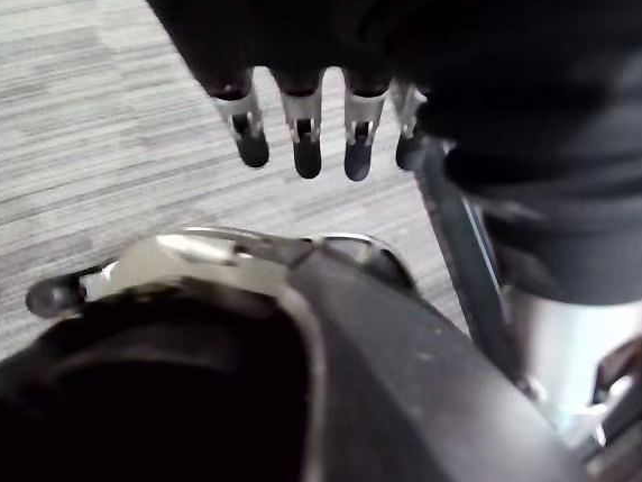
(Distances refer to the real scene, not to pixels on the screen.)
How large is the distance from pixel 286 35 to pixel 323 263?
0.095m

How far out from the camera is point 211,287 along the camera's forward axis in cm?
14.4

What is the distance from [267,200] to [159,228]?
0.177m

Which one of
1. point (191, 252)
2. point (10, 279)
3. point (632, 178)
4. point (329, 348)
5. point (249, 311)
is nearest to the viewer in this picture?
point (632, 178)

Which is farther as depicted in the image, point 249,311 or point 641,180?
point 249,311

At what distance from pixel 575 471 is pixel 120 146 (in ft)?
2.137

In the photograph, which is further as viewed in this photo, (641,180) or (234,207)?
(234,207)

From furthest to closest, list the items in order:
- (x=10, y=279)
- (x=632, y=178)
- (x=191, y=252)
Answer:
(x=10, y=279)
(x=191, y=252)
(x=632, y=178)

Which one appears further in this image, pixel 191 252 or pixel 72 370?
pixel 191 252

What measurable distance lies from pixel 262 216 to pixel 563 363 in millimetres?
536

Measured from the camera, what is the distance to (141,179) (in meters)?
0.569

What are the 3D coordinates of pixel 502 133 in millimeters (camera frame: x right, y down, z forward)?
(35, -20, 63)

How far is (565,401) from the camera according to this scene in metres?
0.110

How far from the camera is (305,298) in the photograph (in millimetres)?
117

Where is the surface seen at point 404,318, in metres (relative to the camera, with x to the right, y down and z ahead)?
(0.027, 0.025, 0.107)

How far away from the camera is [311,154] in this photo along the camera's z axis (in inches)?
6.81

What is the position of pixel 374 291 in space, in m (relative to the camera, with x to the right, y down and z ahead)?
(0.020, 0.019, 0.124)

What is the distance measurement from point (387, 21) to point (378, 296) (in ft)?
0.280

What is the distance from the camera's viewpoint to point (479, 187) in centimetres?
7.4

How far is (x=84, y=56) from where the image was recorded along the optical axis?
57.2 centimetres

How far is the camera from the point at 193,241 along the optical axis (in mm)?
202

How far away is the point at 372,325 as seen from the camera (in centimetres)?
10.4
